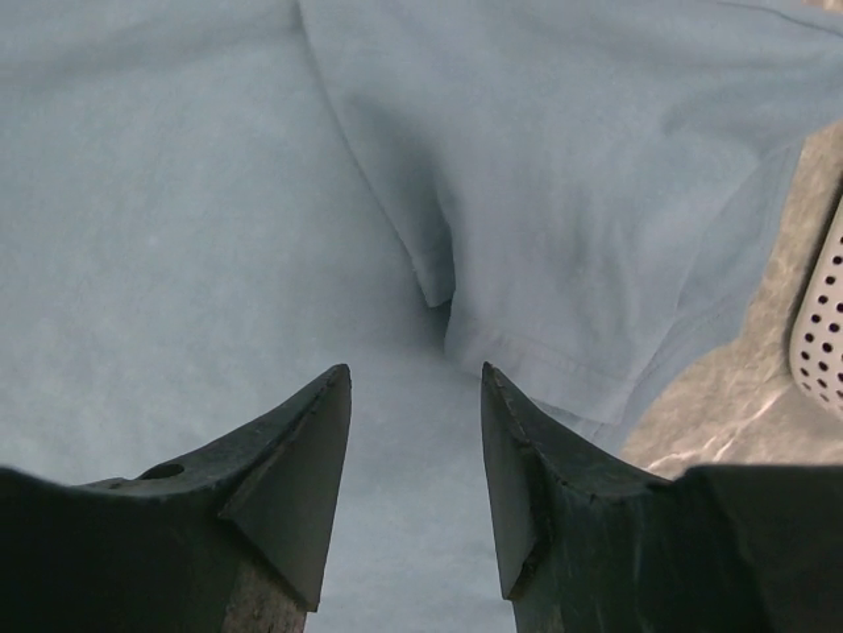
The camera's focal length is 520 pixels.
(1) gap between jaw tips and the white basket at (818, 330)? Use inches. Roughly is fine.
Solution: 10 inches
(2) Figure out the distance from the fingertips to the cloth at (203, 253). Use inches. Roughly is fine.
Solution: 4 inches
